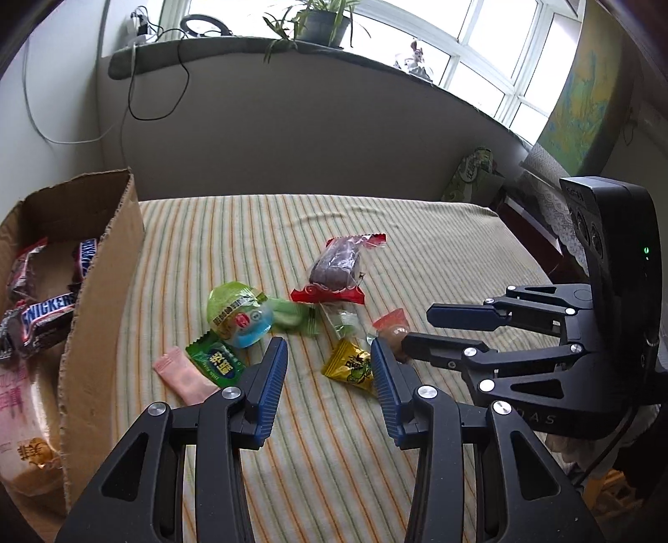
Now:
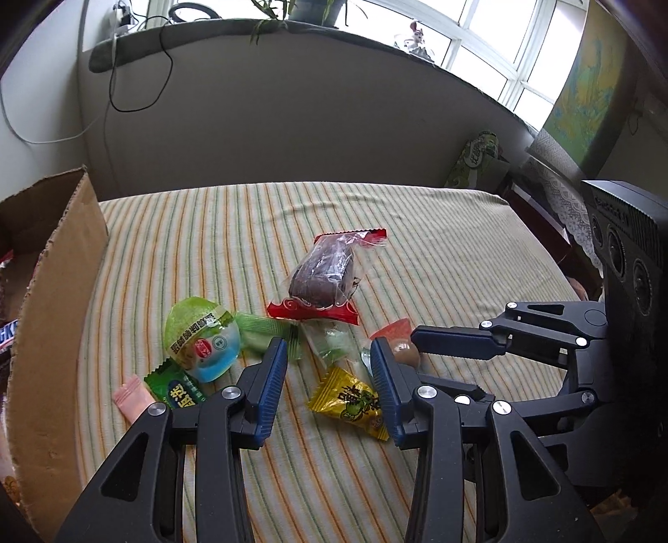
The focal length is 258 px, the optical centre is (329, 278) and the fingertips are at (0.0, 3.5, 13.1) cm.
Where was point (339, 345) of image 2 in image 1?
[350, 322]
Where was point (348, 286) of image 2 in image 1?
[356, 276]
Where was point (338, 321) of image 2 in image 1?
[349, 303]
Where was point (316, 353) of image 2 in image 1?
[332, 327]
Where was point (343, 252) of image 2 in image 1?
[352, 250]
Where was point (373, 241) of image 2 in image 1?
[375, 243]
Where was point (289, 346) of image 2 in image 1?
[308, 325]
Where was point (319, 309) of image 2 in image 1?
[334, 292]
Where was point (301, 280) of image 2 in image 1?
[320, 270]
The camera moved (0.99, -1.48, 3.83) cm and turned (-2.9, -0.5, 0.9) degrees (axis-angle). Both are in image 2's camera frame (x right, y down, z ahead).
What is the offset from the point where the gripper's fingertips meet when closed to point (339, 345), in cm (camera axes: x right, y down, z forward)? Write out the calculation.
Match in image 1: (350, 322)
Lens distortion: small
Without the rotation = (350, 322) rotated by (2.9, 0.5, -0.9) degrees = (353, 308)
Disparity in y = 308 - 345 = -37 px
Pixels from centre = 308 - 278 = 30 px
Depth = (focal length · move down - pixels from centre · move ahead) / disparity = (258 · (-1.48) - 30 · 3.83) / (-37) = (-381.84 - 114.9) / (-37) = -496.74 / (-37) = 13.4 cm
Right of the camera = (x - centre x) · depth / focal length = (339 - 329) · 13.4 / 258 = 0.5 cm
Down from the camera = (y - centre y) · depth / focal length = (345 - 278) · 13.4 / 258 = 3.5 cm
From the fingertips = (right, down, depth) - fingertips = (0.5, 3.5, 13.4) - (0.0, 3.5, 13.1) = (0.5, 0.0, 0.3) cm
Would the fingertips close on that exact spot? yes
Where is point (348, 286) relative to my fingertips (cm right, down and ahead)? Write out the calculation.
Match in image 1: (356, 276)
Lens distortion: small
Without the rotation = (356, 276) rotated by (2.9, 0.5, -0.9) degrees = (358, 262)
Disparity in y = 262 - 286 = -24 px
Pixels from centre = 262 - 278 = -16 px
Depth = (focal length · move down - pixels from centre · move ahead) / disparity = (258 · (-1.48) - (-16) · 3.83) / (-24) = (-381.84 - (-61.28)) / (-24) = -320.56 / (-24) = 13.4 cm
Right of the camera = (x - centre x) · depth / focal length = (348 - 329) · 13.4 / 258 = 1.0 cm
Down from the camera = (y - centre y) · depth / focal length = (286 - 278) · 13.4 / 258 = 0.4 cm
From the fingertips = (right, down, depth) - fingertips = (1.0, 0.4, 13.4) - (0.0, 3.5, 13.1) = (1.0, -3.1, 0.3) cm
Would the fingertips close on that exact spot? no
